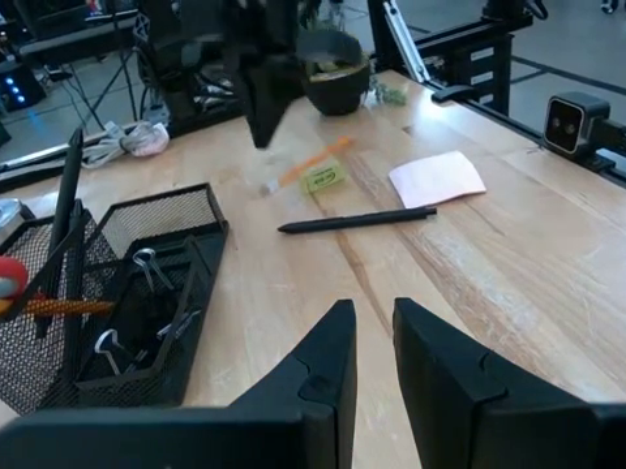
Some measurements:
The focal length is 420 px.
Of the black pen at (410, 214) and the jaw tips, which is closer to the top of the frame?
The black pen at (410, 214).
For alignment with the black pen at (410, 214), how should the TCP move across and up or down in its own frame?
Right: 58 millimetres and down: 51 millimetres.
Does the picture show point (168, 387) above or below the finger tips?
Below.
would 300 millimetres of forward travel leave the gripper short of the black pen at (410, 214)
Nope.
